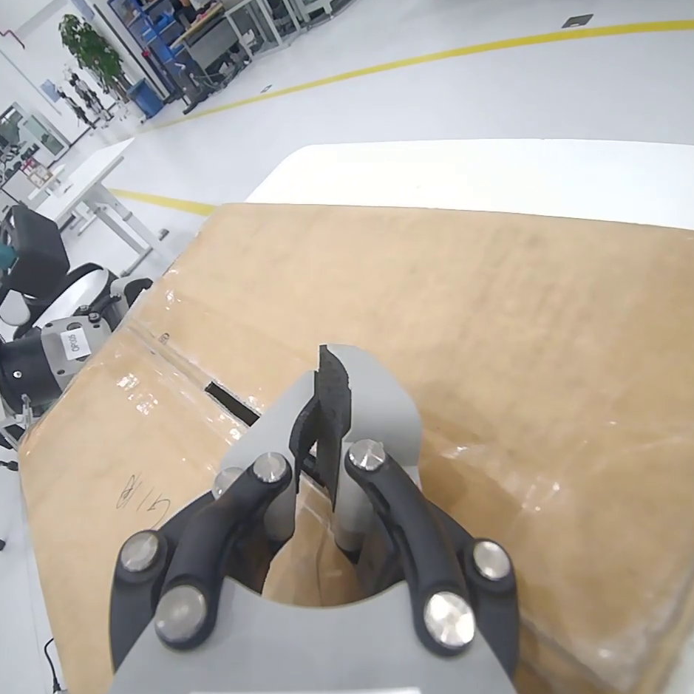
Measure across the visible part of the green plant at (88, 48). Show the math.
Physical size ≈ 105.5 cm
Edges: (61, 21), (124, 83)
Size in the image = √((124 − 61)² + (83 − 21)²) = 88 px
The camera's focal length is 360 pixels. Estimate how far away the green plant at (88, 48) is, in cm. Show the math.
Depth = focal length × physical size ÷ size in the image = 360 × 105.5 ÷ 88 = 431.6 cm
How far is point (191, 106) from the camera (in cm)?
407.8
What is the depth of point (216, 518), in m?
0.072
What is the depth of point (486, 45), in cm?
172.5
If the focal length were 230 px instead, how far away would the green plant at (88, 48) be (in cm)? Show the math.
Depth = focal length × physical size ÷ size in the image = 230 × 105.5 ÷ 88 = 275.7 cm
